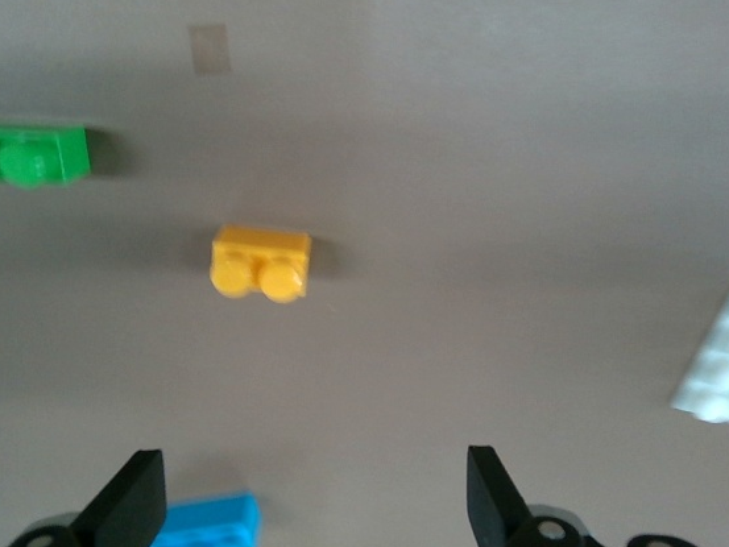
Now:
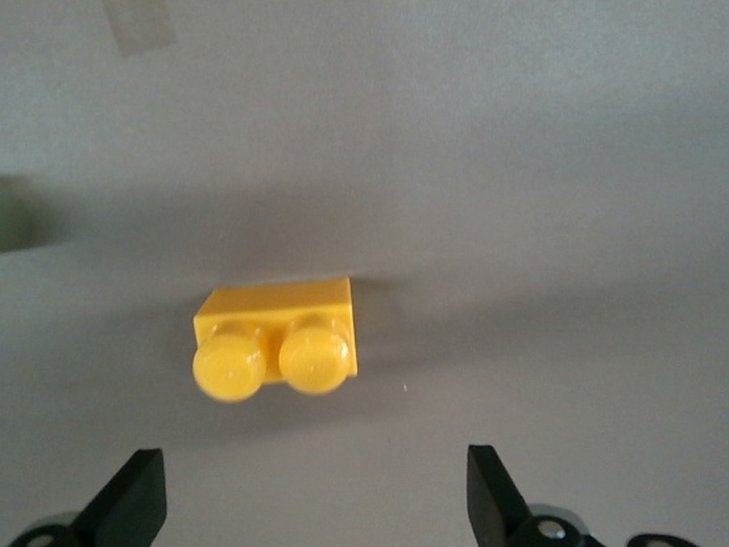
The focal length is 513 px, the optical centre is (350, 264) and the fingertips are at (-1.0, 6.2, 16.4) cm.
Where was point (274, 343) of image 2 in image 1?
[258, 268]
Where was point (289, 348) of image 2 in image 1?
[266, 274]
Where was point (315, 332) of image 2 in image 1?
[283, 267]
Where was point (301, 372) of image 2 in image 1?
[272, 288]
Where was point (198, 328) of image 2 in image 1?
[214, 248]
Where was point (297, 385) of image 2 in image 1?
[269, 296]
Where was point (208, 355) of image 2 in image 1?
[220, 268]
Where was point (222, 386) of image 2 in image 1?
[227, 289]
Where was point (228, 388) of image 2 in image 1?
[231, 290]
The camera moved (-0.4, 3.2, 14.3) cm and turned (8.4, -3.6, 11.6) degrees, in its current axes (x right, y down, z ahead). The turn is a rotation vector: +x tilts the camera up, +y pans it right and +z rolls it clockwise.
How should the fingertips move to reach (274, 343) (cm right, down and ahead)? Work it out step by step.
In image 1: (258, 268)
Lens distortion: small
With the camera's turn undone = (258, 268) rotated by (-8.4, 3.6, -11.6) degrees = (300, 358)
Parallax in x = 300 - 274 = 26 px
Pixels from centre = 300 - 350 = -50 px
Depth = (focal length × move right - pixels from centre × move ahead) / parallax = (513 × (-0.4) - (-50) × 14.3) / 26 = (-205.2 - (-715)) / 26 = 509.8 / 26 = 19.6 cm
Right of the camera = (x - centre x) × depth / focal length = (274 - 350) × 19.6 / 513 = -2.9 cm
Down from the camera = (y - centre y) × depth / focal length = (343 - 264) × 19.6 / 513 = 3.0 cm
Offset = (right, down, depth) - fingertips = (-2.9, 3.0, 19.6) - (-1.0, 6.2, 16.4) = (-1.9, -3.2, 3.2) cm
Between the fingers? no
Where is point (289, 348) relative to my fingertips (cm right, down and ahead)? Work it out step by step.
In image 1: (266, 274)
Lens distortion: small
With the camera's turn undone = (266, 274) rotated by (-8.4, 3.6, -11.6) degrees = (309, 363)
Parallax in x = 309 - 289 = 20 px
Pixels from centre = 309 - 350 = -41 px
Depth = (focal length × move right - pixels from centre × move ahead) / parallax = (513 × (-0.4) - (-41) × 14.3) / 20 = (-205.2 - (-586.3)) / 20 = 381.1 / 20 = 19.1 cm
Right of the camera = (x - centre x) × depth / focal length = (289 - 350) × 19.1 / 513 = -2.3 cm
Down from the camera = (y - centre y) × depth / focal length = (348 - 264) × 19.1 / 513 = 3.1 cm
Offset = (right, down, depth) - fingertips = (-2.3, 3.1, 19.1) - (-1.0, 6.2, 16.4) = (-1.3, -3.1, 2.7) cm
Between the fingers? no
